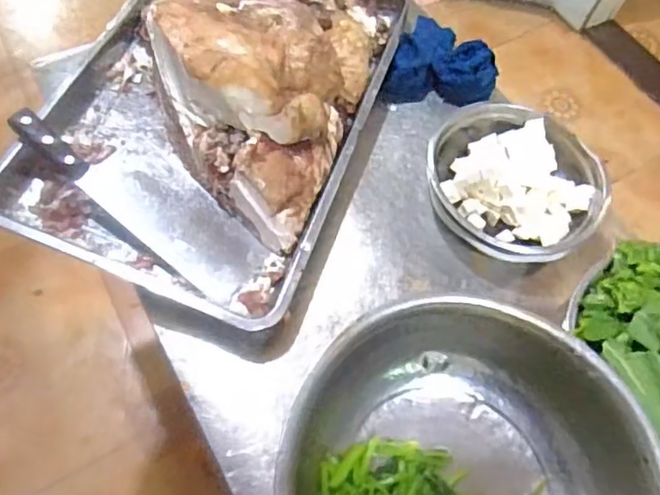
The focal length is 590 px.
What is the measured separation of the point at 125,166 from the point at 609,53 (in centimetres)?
178.6

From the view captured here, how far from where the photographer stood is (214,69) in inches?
25.68

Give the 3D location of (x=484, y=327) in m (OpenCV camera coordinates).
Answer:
(0.156, 0.080, 0.632)

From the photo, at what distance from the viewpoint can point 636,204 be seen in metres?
1.78

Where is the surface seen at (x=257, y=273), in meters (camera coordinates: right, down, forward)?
(-0.089, 0.029, 0.698)

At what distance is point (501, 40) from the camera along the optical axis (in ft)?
6.47

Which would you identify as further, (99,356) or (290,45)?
(99,356)

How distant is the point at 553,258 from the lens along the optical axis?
73.6 centimetres

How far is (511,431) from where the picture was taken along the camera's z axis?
0.66 metres

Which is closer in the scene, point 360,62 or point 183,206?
point 183,206

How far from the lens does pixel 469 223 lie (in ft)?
2.41

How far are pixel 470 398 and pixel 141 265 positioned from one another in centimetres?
39.8

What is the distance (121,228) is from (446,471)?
1.490 ft

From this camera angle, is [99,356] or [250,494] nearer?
[250,494]

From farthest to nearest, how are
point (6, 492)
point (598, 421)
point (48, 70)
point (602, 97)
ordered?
1. point (602, 97)
2. point (6, 492)
3. point (48, 70)
4. point (598, 421)

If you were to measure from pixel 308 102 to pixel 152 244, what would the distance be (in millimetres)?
249

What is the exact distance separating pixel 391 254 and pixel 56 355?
1.00 metres

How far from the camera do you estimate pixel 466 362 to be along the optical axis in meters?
0.68

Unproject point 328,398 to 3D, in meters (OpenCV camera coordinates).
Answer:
(-0.005, 0.143, 0.582)

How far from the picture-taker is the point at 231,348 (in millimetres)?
672

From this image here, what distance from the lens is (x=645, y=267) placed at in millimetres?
655

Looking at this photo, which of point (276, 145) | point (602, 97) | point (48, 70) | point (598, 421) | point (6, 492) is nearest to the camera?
point (598, 421)

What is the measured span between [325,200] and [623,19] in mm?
1820
